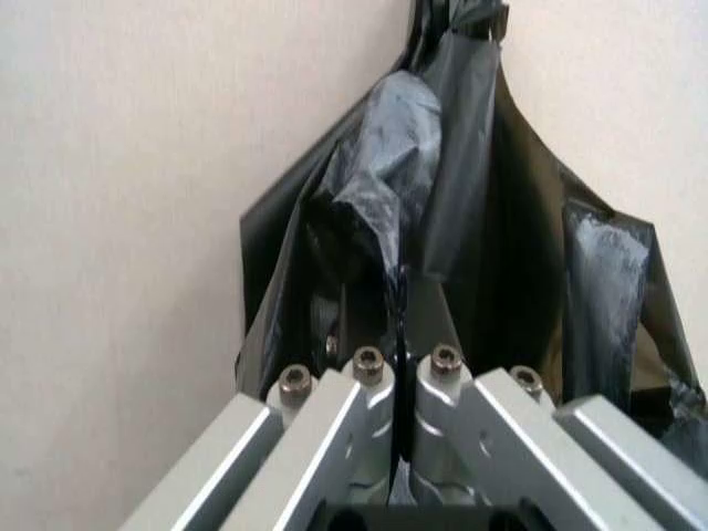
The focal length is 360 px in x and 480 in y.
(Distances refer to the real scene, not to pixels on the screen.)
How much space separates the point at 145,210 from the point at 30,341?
99 millimetres

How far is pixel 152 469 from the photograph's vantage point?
29.6 cm

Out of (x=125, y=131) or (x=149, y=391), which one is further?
(x=149, y=391)

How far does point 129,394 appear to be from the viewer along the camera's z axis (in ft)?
0.87

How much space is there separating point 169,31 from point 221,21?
29mm

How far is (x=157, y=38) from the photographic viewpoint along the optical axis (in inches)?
7.81

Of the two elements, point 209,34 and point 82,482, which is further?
point 82,482

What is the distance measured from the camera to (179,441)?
29.6cm

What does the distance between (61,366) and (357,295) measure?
24.0 cm

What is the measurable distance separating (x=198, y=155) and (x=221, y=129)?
0.02m

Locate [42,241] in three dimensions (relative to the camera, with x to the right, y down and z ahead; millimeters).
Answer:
(-186, -11, 212)

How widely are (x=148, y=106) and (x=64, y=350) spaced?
0.454 feet

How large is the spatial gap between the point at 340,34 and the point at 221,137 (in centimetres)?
9.1

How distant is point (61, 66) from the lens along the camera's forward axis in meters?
0.19

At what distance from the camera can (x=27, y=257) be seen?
212 mm

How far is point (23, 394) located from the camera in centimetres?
23.9

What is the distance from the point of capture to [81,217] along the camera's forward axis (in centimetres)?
21.5

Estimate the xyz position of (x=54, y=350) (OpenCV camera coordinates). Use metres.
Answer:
(-0.199, 0.042, 0.236)

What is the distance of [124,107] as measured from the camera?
0.670 ft

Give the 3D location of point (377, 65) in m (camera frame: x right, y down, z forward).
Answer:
(0.018, -0.104, 0.247)
